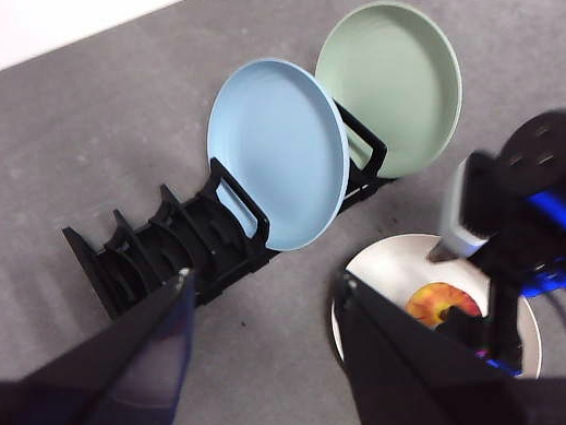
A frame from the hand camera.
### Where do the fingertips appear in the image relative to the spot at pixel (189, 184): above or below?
below

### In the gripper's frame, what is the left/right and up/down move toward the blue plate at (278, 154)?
right 0.015 metres and down 0.086 metres

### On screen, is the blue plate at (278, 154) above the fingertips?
yes

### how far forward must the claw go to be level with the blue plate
about 0.404 metres

